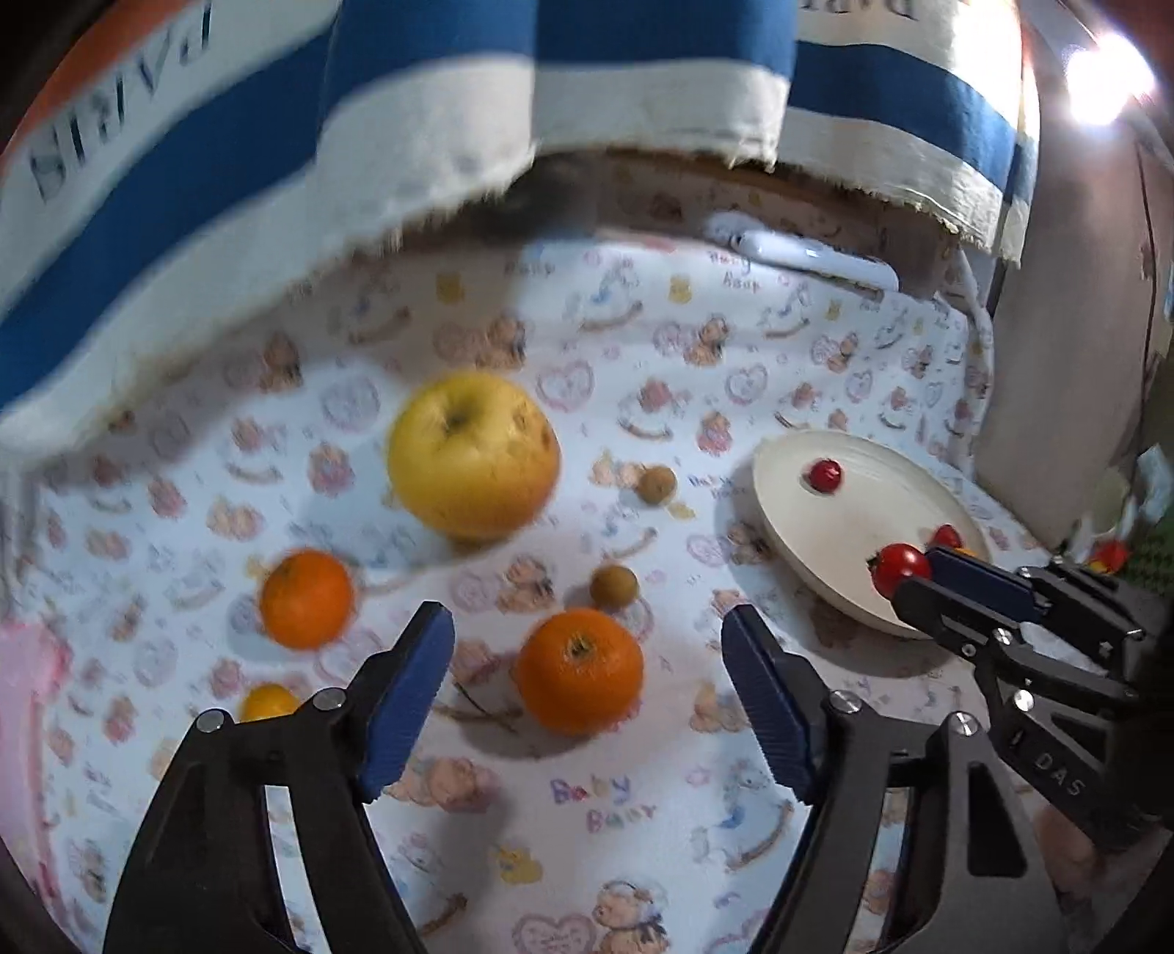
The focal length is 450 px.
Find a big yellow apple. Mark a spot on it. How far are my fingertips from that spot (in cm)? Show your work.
Where the fingertips would meet: at (583, 607), depth ≈ 13.1 cm
Big yellow apple: at (475, 455), depth ≈ 19.5 cm
Forward = object depth - fingertip depth = 19.5 - 13.1 = 6.4 cm
Right of the fingertips ≈ -4.8 cm
Down from the fingertips ≈ -5.0 cm
Distance = √(forward² + right² + down²) = √(6.4² + (-4.8)² + (-5.0)²) = 9.4 cm
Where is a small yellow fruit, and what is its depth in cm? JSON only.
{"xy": [271, 700], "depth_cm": 13.4}
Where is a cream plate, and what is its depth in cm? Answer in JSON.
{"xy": [886, 501], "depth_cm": 28.6}
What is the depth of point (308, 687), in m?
0.164
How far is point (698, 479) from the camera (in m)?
0.303
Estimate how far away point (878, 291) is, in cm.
27.7
